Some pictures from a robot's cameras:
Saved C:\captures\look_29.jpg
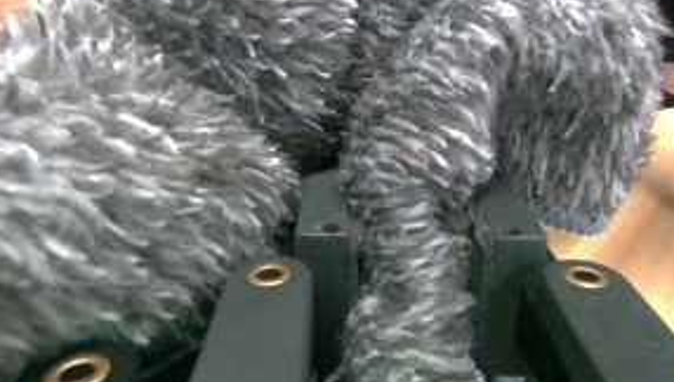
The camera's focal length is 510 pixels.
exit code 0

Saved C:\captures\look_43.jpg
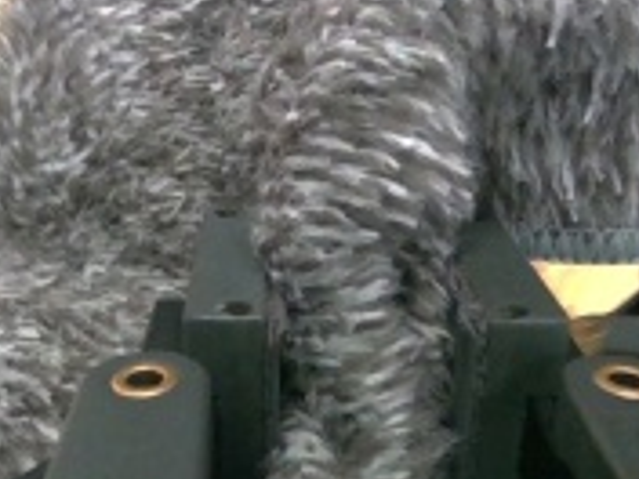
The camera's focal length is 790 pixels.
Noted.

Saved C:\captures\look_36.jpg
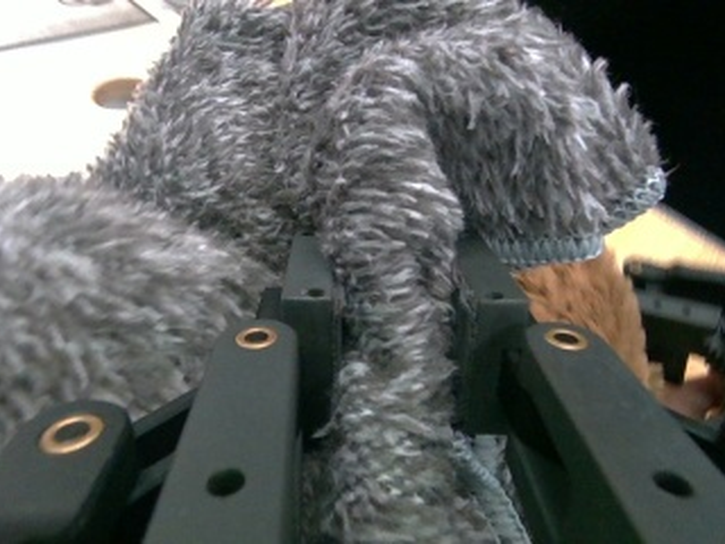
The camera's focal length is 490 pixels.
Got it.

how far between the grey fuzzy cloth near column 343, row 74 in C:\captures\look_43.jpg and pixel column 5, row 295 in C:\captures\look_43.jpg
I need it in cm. 6 centimetres
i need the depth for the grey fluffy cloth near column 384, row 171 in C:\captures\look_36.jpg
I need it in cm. 9 centimetres
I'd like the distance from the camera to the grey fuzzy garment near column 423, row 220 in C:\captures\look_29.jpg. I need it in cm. 9 centimetres
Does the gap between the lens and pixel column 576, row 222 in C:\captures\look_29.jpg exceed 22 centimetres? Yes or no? no
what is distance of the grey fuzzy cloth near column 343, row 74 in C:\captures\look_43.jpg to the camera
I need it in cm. 9 centimetres
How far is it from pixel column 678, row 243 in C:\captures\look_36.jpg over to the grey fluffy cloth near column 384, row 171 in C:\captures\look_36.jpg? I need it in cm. 35 centimetres
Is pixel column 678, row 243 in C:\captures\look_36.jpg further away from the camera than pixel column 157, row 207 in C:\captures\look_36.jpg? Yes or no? yes
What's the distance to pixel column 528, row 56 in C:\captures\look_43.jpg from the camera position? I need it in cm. 10 centimetres
